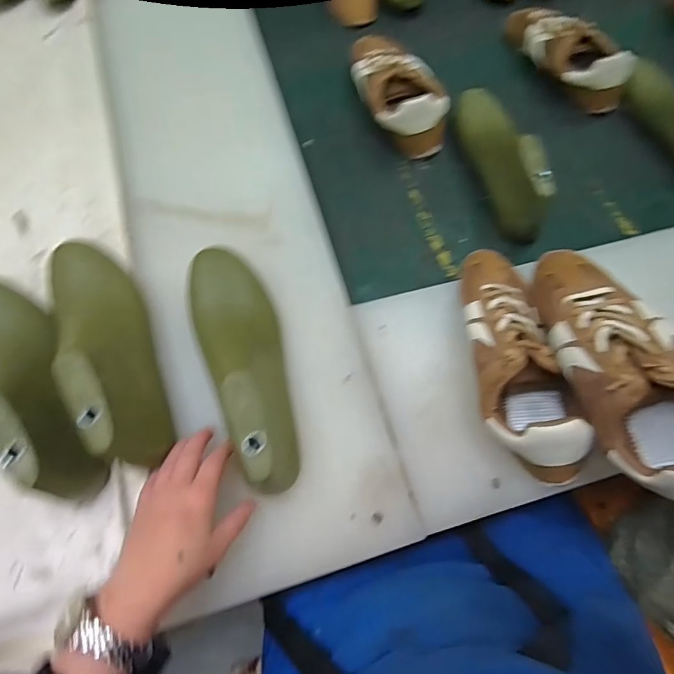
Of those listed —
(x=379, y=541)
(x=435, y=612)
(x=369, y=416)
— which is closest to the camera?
(x=435, y=612)

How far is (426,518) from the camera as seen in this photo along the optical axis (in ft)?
1.287

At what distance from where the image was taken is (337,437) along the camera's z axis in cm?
41.8

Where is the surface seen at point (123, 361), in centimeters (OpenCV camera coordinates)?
(-18.9, 2.2, 37.4)

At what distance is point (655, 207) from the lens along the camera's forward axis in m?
0.661

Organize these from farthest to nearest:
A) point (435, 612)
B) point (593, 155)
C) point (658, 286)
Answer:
point (593, 155), point (658, 286), point (435, 612)

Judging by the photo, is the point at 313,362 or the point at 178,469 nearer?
the point at 178,469

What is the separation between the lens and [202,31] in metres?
0.664

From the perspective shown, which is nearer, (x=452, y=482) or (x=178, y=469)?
(x=178, y=469)

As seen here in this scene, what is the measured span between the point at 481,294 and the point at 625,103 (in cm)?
49.1

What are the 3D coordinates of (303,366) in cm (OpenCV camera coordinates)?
(-3.5, 3.1, 44.2)

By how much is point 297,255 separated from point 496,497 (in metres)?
0.331

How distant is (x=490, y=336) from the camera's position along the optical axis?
1.314 ft

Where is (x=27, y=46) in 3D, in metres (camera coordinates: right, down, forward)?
(-0.476, -0.447, 0.652)

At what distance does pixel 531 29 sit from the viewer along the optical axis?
685 millimetres

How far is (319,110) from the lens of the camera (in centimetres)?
66.3

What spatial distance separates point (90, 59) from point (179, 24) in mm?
148

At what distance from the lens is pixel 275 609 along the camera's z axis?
0.433 m

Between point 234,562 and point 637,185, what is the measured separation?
0.776 meters

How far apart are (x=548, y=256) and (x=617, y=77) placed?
1.324 ft

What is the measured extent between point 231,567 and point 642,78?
839 millimetres

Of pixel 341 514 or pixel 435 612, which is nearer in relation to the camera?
pixel 435 612

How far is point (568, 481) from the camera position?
0.384 m
